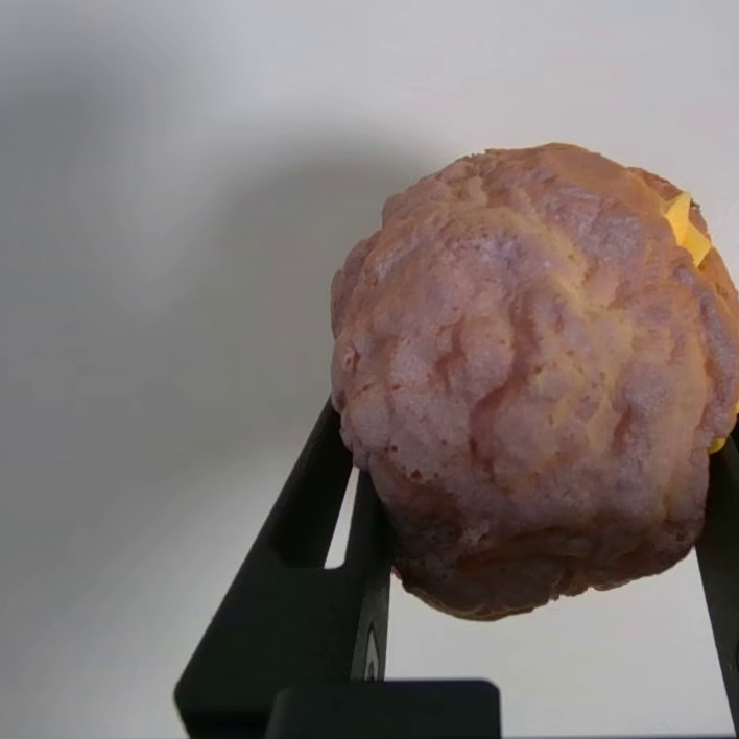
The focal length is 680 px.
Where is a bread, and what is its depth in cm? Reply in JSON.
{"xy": [540, 340], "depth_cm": 8.0}
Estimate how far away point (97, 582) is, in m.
0.22
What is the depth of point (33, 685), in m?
0.23
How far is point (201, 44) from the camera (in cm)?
20.2
